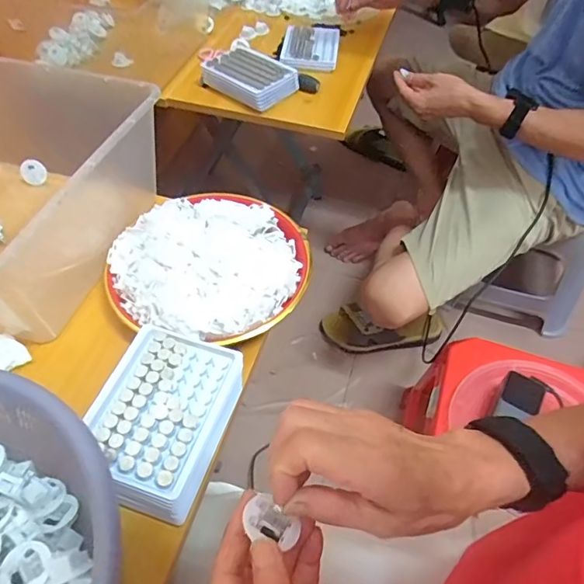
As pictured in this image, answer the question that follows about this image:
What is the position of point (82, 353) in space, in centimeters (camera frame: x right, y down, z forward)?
(-21.4, 6.3, 49.1)

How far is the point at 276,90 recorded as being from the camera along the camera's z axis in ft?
2.464

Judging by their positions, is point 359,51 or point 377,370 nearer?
point 359,51

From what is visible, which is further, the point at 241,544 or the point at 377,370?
the point at 377,370

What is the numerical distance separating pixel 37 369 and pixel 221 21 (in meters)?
0.748

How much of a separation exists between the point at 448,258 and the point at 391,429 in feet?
2.061

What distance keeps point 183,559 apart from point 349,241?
2.938 feet

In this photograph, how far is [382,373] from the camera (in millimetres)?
1025

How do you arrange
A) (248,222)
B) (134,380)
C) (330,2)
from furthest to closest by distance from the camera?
(330,2), (248,222), (134,380)

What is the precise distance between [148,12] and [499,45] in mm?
783

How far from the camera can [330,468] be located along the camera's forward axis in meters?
0.243

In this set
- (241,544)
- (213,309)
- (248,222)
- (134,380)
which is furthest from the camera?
(248,222)

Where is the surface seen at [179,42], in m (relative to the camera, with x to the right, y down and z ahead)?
(-0.202, -0.447, 0.858)

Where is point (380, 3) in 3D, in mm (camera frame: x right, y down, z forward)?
(165, -536, 890)

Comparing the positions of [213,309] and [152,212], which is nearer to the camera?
[213,309]

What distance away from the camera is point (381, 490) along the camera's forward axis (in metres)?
0.242

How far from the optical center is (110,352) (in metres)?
0.493

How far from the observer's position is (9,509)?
1.099 ft

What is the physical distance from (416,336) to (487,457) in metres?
0.788

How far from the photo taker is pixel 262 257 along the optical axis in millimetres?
526

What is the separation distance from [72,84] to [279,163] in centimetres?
71.7

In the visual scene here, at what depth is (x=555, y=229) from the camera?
33.53 inches

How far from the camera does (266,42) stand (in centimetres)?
87.2
